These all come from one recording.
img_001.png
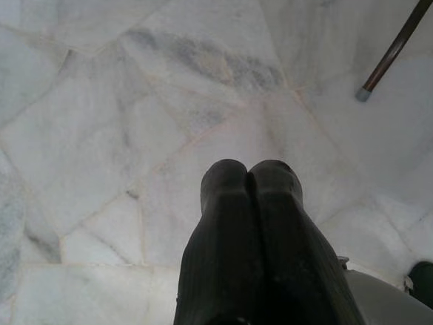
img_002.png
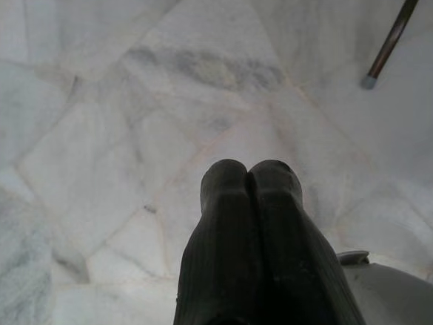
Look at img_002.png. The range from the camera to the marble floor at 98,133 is 72.5 cm.
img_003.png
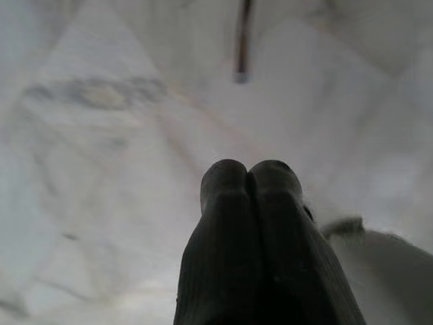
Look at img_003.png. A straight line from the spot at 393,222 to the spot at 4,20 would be 108.9 cm long.
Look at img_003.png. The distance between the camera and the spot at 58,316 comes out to 73.1 cm.
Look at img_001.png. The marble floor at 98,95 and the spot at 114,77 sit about 5.6 cm from each other.
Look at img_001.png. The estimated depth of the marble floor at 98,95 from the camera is 70.4 cm.
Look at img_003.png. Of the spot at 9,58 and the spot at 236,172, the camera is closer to the spot at 236,172.
